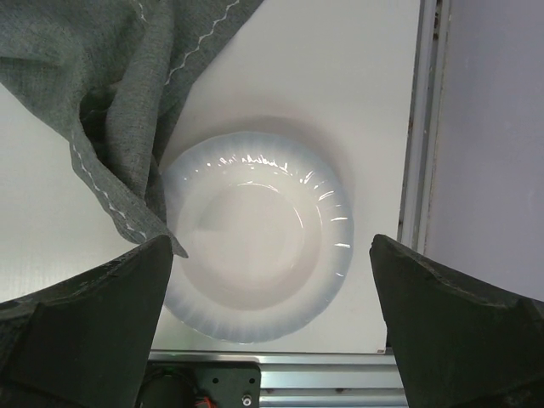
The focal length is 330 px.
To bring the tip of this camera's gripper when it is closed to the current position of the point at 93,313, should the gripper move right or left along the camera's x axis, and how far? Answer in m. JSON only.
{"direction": "left", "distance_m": 0.044}

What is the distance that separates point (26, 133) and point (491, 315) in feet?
1.325

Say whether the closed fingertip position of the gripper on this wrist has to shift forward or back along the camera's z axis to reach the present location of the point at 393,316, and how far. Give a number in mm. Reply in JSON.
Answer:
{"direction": "back", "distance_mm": 27}

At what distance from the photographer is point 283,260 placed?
35.9 cm

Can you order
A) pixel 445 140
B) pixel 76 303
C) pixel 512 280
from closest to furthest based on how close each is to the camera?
pixel 76 303, pixel 512 280, pixel 445 140

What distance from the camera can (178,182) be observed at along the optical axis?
0.318m

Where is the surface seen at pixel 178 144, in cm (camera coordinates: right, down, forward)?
(-10.1, -6.3, 34.8)

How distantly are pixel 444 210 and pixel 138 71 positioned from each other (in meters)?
0.369

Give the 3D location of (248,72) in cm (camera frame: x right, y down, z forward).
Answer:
(-2.8, -14.0, 35.2)

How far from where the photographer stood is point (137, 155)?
0.272m

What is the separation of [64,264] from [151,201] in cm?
12.7

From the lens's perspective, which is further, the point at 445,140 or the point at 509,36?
the point at 445,140

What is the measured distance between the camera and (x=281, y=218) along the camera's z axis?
13.99 inches

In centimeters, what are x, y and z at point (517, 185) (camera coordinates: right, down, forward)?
(22.4, -1.7, 30.4)

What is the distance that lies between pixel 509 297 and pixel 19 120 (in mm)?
412

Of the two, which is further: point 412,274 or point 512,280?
point 512,280

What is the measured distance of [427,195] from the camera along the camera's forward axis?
41.6 cm

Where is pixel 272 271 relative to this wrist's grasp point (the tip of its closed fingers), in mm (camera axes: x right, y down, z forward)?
(-1, 56, 209)

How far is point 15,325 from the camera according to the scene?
0.059m

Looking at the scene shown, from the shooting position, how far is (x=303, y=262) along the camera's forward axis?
0.355 metres

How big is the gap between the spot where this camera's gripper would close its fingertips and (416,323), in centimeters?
6.8

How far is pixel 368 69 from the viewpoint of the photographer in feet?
1.207

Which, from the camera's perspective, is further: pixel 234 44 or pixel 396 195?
pixel 396 195

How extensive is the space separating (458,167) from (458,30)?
0.547 feet

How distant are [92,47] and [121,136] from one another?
0.115 meters

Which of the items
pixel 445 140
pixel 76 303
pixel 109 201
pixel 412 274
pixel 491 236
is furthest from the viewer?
pixel 445 140

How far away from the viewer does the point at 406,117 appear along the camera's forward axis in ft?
1.235
